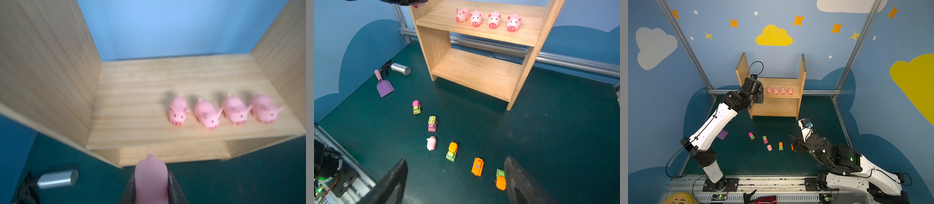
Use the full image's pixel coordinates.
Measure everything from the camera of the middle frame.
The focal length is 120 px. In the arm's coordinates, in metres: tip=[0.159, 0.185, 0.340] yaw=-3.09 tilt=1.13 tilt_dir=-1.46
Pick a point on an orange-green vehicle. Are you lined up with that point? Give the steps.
Orange-green vehicle: at (500, 179)
Going straight down, the gripper lands at: (464, 186)
Error right in the image ≈ 0.102 m
Error up in the image ≈ 0.014 m
Image right, in the arm's axes = (cos(yaw), sin(yaw)) = (cos(-3.09), sin(-3.09)) = (-0.999, -0.052)
Image up, in the arm's axes = (-sin(yaw), cos(yaw)) = (0.052, -0.999)
Move = error right * image right + error up * image up = 0.102 * (-0.999, -0.052) + 0.014 * (0.052, -0.999) = (-0.101, -0.019) m
Goal = tip + move = (0.159, 0.185) + (-0.101, -0.019) = (0.058, 0.166) m
Distance to move = sqrt((-0.101)^2 + (-0.019)^2) = 0.103 m
Lined up (within 0.02 m)? 0.103 >= 0.02, so no
